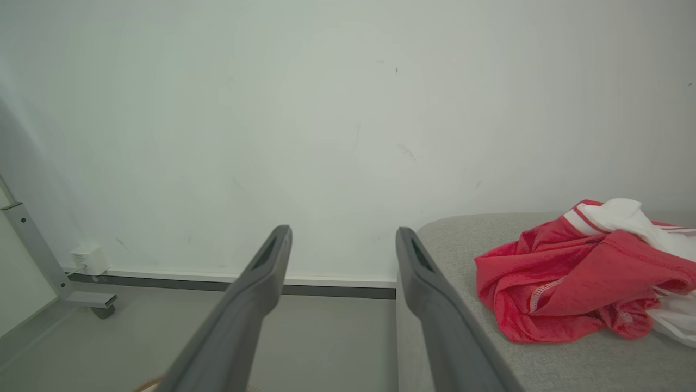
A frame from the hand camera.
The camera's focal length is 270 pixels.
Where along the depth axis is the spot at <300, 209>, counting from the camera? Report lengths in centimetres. 69.7 cm.
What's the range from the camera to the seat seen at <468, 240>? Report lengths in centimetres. 40.6 cm.
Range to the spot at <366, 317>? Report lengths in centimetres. 73.6 cm.
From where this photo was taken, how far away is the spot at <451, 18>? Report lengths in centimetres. 46.8 cm.
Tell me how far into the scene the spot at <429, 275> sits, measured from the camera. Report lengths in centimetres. 8.3 cm.
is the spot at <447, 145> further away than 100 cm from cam No.
